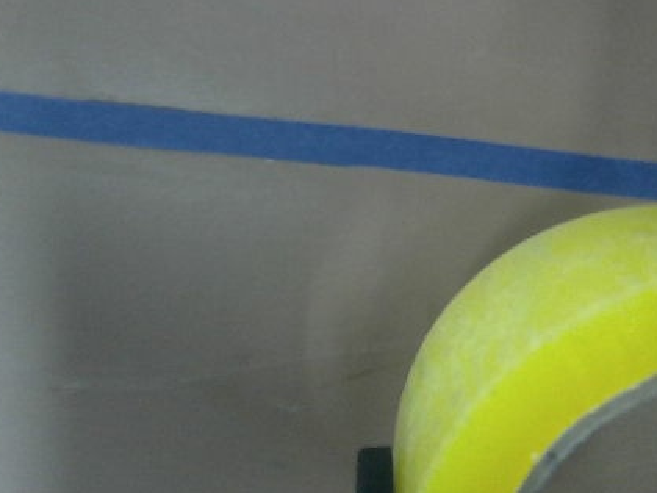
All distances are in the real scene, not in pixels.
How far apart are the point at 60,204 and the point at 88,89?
29 millimetres

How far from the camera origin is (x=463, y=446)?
0.375 feet

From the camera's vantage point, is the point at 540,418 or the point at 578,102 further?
the point at 578,102

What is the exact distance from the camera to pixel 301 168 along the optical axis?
182 millimetres

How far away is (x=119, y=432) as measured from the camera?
19.8 centimetres

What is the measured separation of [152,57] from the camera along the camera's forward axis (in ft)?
0.583

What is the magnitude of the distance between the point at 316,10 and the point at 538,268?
0.270 feet

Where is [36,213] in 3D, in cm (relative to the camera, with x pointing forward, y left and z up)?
(18.6, 7.3, 0.8)

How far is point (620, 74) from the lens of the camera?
0.175 m

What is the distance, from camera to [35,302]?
19.1 centimetres

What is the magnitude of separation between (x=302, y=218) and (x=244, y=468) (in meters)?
0.071

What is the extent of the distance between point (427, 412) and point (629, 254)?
0.155 ft

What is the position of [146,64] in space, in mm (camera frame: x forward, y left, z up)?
(178, 44, 44)

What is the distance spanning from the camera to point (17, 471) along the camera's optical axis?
201 millimetres

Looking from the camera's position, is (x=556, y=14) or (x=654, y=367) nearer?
(x=654, y=367)

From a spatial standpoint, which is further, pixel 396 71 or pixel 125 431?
pixel 125 431

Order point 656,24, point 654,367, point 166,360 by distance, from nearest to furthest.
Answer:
1. point 654,367
2. point 656,24
3. point 166,360

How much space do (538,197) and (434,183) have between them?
27mm

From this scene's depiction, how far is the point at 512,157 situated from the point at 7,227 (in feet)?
0.420

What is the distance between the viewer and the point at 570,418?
111 mm

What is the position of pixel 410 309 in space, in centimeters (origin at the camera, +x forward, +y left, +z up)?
(18.9, -2.2, -1.6)

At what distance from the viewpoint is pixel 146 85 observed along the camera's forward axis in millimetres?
179

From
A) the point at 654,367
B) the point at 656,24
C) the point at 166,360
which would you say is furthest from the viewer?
the point at 166,360
